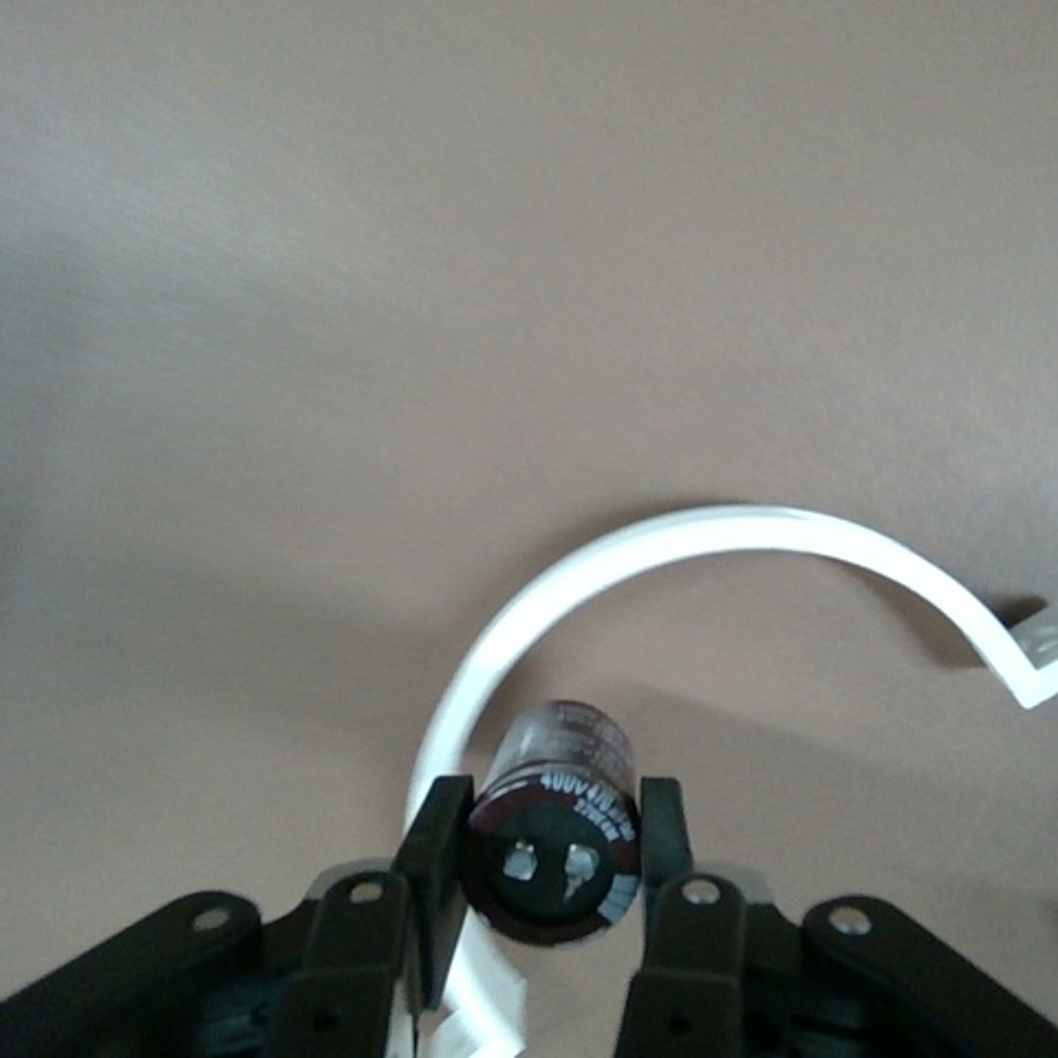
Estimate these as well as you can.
To reach the white curved strip at (1054, 649), which vertical direction in the picture must the capacitor at (549, 871) travel?
up
Direction check: does moving the capacitor at (549, 871) to the white curved strip at (1054, 649) mean going left or right in the image?
right
Do you think the capacitor at (549, 871) is narrow enough for the gripper fingers if they open to 1 cm? True or false?
false
